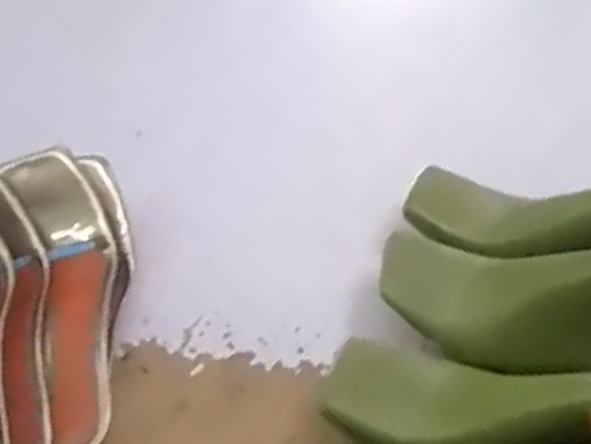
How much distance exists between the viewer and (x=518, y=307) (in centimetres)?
54.5

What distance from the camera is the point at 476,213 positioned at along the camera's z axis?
611mm

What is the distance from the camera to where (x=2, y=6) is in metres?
1.263

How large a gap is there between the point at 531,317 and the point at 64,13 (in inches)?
39.35

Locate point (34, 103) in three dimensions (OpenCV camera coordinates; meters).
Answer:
(-0.416, -0.187, 1.361)

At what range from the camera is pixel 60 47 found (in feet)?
4.368

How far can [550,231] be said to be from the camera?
23.48 inches

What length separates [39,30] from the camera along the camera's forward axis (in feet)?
4.298

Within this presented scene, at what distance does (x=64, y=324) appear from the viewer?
55.9cm

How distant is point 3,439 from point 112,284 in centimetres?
13.6

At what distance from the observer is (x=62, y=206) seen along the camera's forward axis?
0.621m

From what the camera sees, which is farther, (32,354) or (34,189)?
(34,189)

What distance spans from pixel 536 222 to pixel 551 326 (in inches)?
3.34

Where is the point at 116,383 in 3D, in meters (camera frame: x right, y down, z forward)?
(-0.118, 0.106, 0.546)

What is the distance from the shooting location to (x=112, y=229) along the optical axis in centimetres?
60.9

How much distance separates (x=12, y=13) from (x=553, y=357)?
1.018 metres

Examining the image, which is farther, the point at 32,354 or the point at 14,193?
the point at 14,193

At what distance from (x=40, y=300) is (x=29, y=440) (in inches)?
4.30

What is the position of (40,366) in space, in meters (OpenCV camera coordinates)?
(-0.163, 0.092, 0.530)

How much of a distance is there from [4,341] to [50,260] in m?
0.079

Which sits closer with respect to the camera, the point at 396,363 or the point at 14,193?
the point at 396,363
